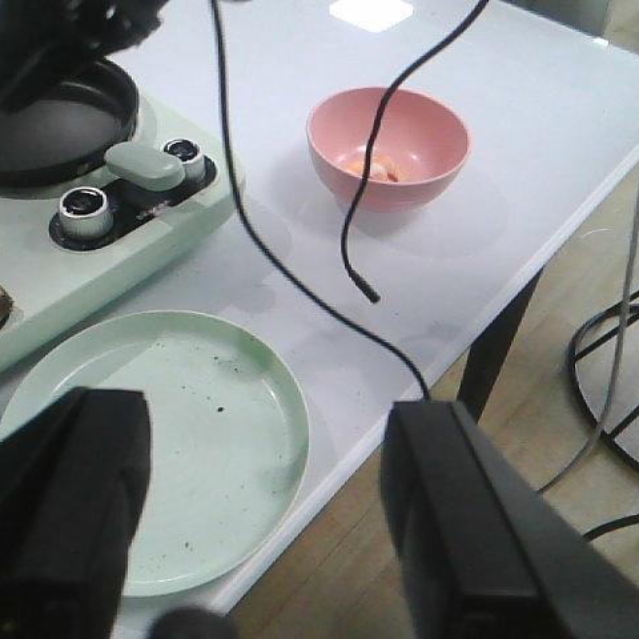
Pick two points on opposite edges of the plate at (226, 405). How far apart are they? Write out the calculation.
Real size: about 17.9 cm
Edges: (81, 331), (260, 545)
Apparent size = sqrt((260 - 81)^2 + (545 - 331)^2) = 279 px
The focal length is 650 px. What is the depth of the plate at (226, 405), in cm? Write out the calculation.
Distance from the camera = focal length * real size / apparent size = 650 * 17.9 / 279 = 41.7 cm
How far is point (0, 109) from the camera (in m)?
0.27
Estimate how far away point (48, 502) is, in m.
0.08
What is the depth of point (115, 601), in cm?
9.2
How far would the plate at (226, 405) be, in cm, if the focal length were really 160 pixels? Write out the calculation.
Distance from the camera = focal length * real size / apparent size = 160 * 17.9 / 279 = 10.3 cm
